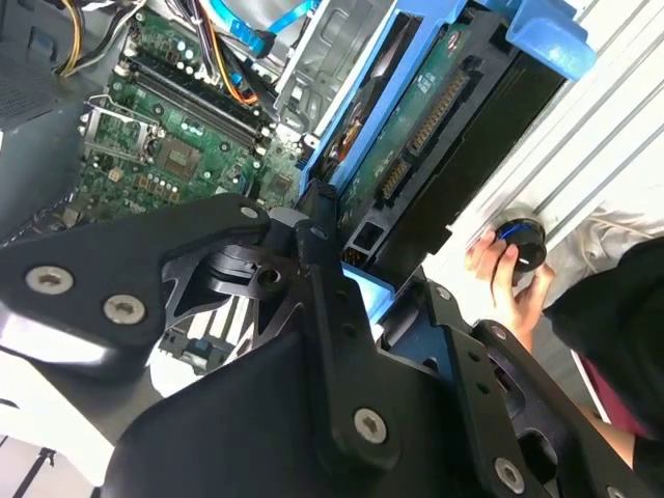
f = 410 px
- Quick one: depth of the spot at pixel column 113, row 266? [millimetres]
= 74
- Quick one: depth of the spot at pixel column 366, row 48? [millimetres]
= 398
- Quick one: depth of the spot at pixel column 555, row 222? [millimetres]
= 503
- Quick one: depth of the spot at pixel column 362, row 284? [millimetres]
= 124
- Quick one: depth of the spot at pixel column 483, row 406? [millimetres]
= 80
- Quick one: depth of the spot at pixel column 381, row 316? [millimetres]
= 131
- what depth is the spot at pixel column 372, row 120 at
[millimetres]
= 139
